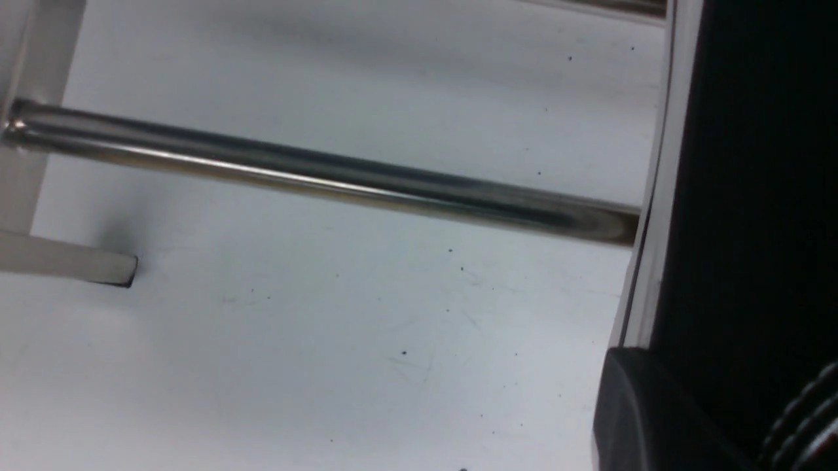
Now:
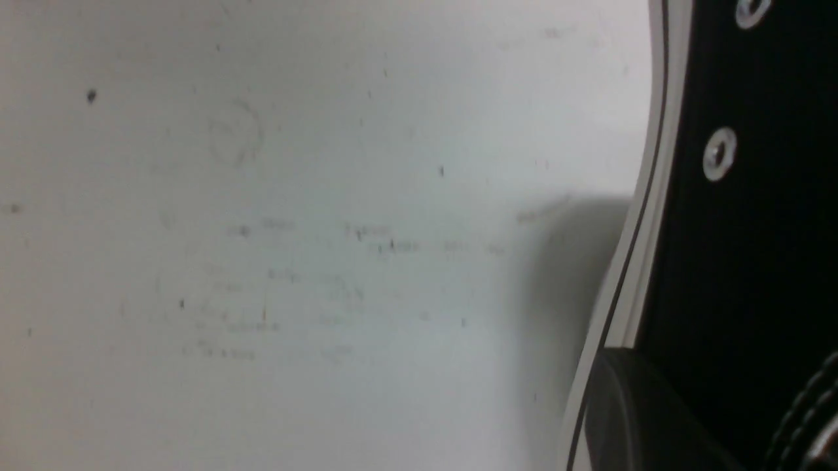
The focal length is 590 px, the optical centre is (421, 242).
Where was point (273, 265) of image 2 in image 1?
out of view
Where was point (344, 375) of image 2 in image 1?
out of view
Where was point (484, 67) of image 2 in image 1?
out of view
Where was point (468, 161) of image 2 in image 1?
out of view
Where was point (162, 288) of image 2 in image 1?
out of view
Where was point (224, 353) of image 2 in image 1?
out of view
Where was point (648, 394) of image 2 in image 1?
on the gripper
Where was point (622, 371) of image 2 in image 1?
on the gripper
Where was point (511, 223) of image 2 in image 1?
out of view
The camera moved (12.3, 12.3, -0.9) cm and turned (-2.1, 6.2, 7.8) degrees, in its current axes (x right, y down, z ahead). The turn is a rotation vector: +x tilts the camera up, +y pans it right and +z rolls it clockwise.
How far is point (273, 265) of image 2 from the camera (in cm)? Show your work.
Same point in image 1: out of view, so can't triangulate
Estimated depth ≈ 22.5 cm
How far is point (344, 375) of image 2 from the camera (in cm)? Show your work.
Same point in image 1: out of view, so can't triangulate
Estimated depth ≈ 22.5 cm
